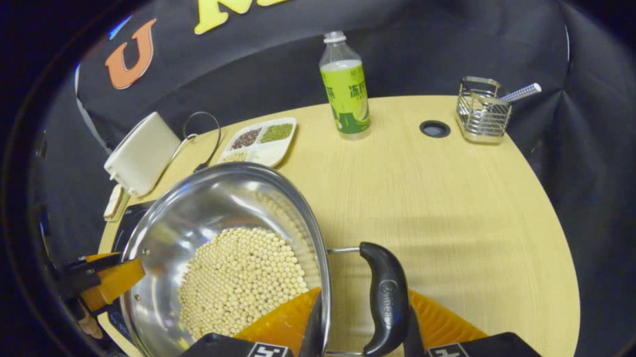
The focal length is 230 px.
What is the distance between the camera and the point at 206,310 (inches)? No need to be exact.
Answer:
7
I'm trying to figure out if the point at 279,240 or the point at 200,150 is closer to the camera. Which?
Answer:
point at 279,240
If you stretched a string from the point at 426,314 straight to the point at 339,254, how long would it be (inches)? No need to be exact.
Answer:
6
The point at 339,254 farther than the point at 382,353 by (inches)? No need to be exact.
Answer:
7
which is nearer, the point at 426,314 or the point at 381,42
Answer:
point at 426,314
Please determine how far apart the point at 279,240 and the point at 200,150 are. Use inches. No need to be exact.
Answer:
18
